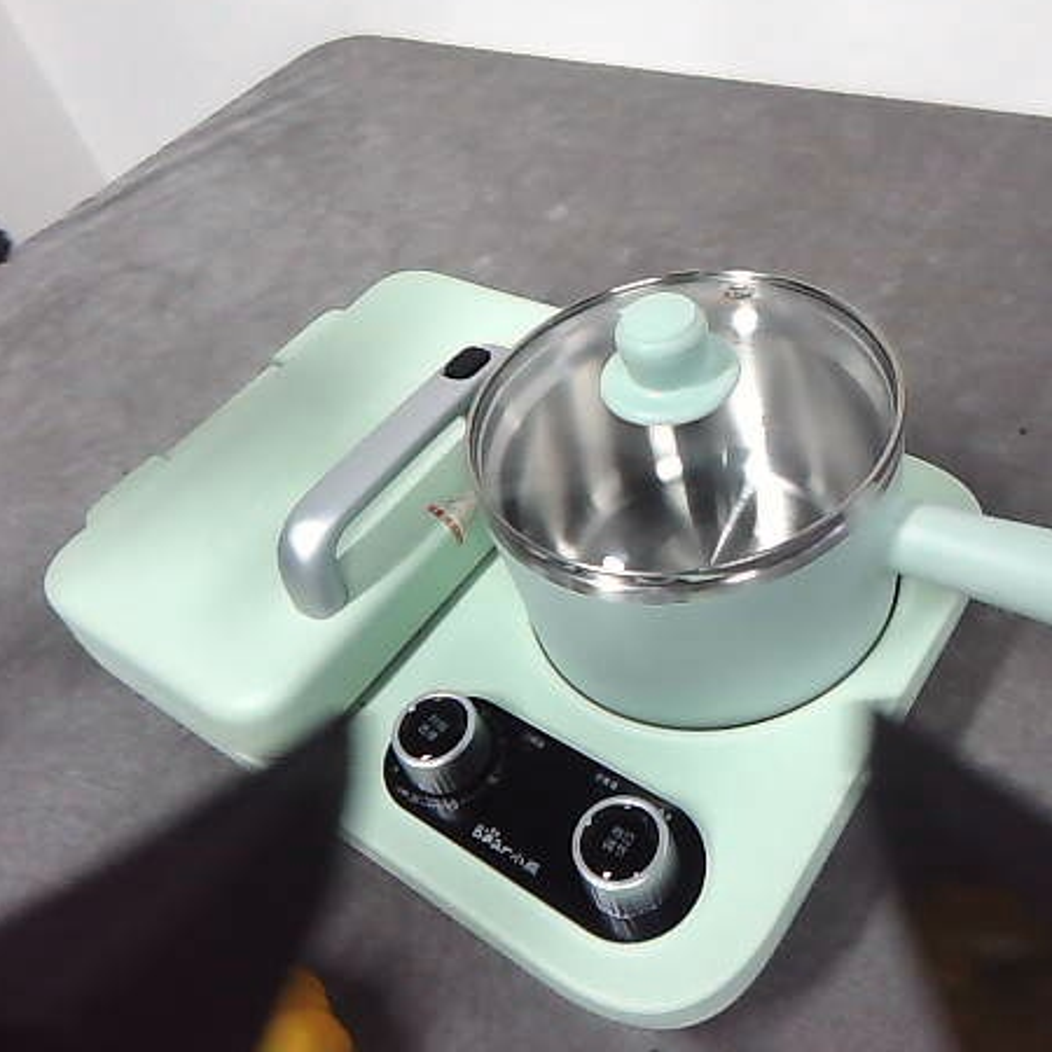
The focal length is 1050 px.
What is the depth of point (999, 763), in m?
0.421
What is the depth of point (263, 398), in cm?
53.0
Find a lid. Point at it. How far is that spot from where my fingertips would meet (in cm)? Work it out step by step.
Where the fingertips would meet: pixel (613, 740), depth ≈ 12.3 cm
Lid: pixel (683, 438), depth ≈ 35.7 cm
Forward = object depth - fingertip depth = 35.7 - 12.3 = 23.4 cm
Right of the fingertips ≈ 2.6 cm
Down from the fingertips ≈ -4.6 cm
Total distance = sqrt(forward^2 + right^2 + down^2) = sqrt(23.4^2 + 2.6^2 + (-4.6)^2) = 24.0 cm
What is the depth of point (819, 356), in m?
0.390
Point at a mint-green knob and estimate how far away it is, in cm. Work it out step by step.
Position in the image: (672, 372)
Edge pixels: (655, 424), (691, 303)
Size in pixels = sqrt((691 - 655)^2 + (424 - 303)^2) = 126 px
Real size ≈ 4.2 cm
Distance = focal length * real size / size in pixels = 1050 * 4.2 / 126 = 35.0 cm
